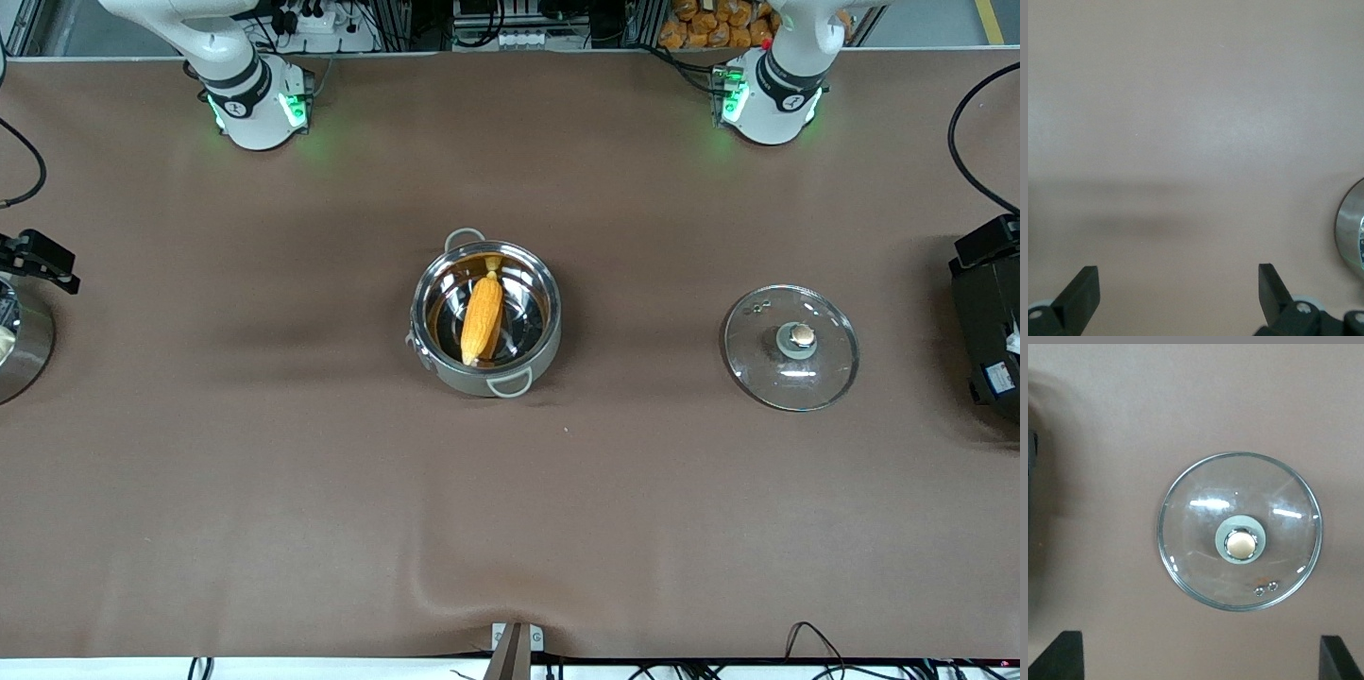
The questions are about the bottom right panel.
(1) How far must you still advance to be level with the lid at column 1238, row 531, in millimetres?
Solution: 379 mm
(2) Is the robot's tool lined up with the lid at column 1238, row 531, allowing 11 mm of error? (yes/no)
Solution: no
